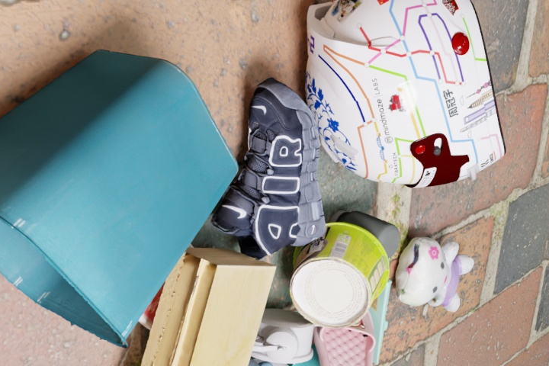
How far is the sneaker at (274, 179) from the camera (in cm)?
89.3
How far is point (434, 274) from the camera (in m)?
1.273
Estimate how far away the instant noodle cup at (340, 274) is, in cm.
101.7
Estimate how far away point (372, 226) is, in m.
1.055
